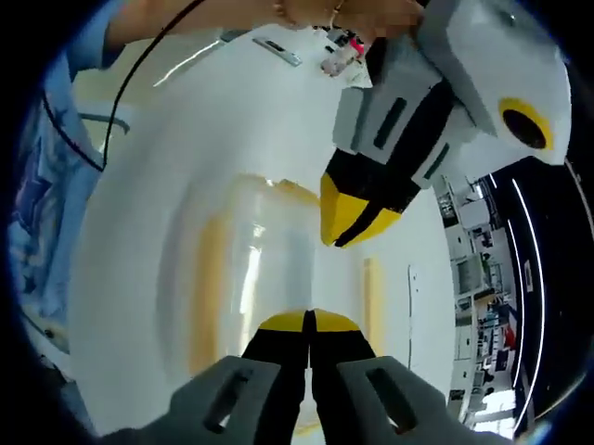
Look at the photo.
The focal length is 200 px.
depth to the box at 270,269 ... 20.7 cm
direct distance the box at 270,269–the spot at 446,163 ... 19.2 cm
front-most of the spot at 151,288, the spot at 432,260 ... The spot at 151,288
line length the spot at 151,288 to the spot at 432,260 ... 74.8 cm
